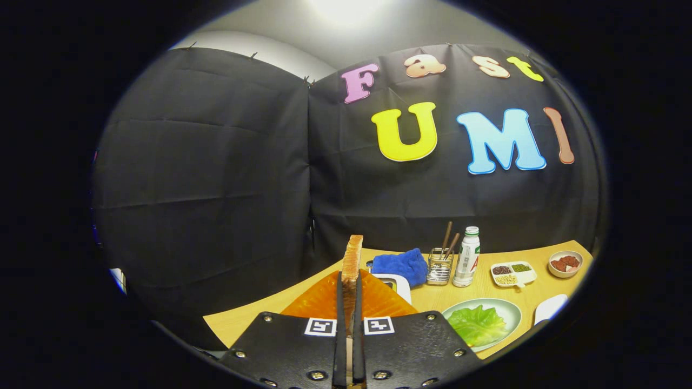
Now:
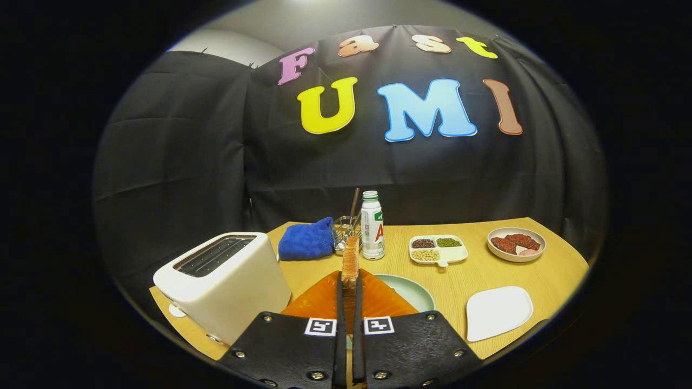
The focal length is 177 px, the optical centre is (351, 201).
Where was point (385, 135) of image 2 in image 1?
[468, 167]
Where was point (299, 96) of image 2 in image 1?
[373, 118]
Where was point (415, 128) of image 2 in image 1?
[496, 161]
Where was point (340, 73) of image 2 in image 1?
[414, 95]
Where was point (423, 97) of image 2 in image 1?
[500, 128]
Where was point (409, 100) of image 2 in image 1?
[488, 131]
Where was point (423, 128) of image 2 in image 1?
[503, 161]
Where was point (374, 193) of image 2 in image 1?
[476, 230]
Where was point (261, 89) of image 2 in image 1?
[326, 106]
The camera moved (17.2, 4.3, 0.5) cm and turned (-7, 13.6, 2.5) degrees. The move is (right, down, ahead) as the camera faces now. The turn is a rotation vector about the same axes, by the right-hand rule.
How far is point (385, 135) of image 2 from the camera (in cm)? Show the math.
Same point in image 1: (468, 167)
Lens distortion: too large to triangulate
Estimated depth ≈ 62.9 cm
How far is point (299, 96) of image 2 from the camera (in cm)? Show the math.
Same point in image 1: (373, 118)
Lens distortion: too large to triangulate
Estimated depth ≈ 73.1 cm
